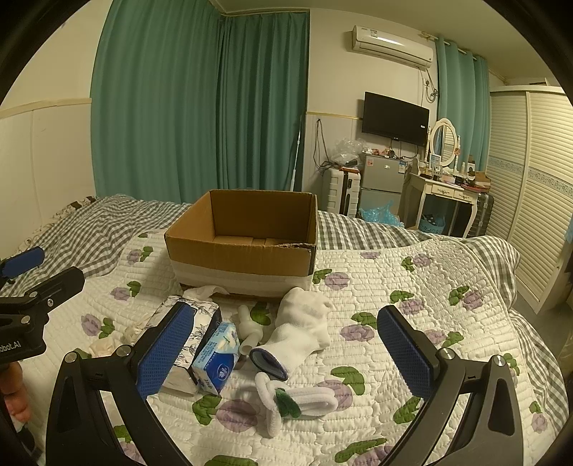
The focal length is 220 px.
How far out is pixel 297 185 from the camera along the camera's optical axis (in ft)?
7.041

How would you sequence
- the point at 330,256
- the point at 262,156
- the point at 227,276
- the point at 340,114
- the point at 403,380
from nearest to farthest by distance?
the point at 403,380
the point at 227,276
the point at 330,256
the point at 340,114
the point at 262,156

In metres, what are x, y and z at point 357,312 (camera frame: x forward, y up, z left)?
(0.313, -0.110, -0.109)

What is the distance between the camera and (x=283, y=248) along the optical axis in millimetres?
263

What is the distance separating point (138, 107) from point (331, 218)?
3.948 feet

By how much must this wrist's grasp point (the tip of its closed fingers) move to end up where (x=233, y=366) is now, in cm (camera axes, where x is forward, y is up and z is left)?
(8.1, -10.2, 5.9)

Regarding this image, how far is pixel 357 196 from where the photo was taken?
1742 millimetres

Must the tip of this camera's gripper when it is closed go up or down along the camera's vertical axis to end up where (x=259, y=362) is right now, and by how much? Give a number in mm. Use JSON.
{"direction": "down", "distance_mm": 100}

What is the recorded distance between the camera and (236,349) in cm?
22.3

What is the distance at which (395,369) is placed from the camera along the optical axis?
0.707 feet

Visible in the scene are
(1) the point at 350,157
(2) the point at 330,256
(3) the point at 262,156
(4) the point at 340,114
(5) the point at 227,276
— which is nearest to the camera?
(5) the point at 227,276

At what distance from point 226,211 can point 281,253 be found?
8.57 inches

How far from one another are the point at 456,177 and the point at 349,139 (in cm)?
115.0

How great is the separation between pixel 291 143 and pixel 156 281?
200.4 centimetres

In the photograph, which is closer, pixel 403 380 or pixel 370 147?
pixel 403 380

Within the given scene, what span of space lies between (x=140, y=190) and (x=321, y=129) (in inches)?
64.19

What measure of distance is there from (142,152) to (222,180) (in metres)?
1.151

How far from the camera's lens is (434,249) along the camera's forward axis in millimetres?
387

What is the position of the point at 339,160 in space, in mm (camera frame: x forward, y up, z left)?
(1652, 644, -429)

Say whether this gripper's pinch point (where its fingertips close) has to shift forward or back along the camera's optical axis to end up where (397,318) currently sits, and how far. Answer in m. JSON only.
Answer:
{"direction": "back", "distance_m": 0.045}

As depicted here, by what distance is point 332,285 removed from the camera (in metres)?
0.364

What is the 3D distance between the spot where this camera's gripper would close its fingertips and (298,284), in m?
0.166

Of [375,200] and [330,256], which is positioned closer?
[330,256]

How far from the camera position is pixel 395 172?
64.64 inches

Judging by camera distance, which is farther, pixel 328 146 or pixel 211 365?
pixel 328 146

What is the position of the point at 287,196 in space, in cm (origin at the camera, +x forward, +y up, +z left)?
(41.3, 8.3, -0.4)

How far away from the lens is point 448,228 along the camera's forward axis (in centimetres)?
195.4
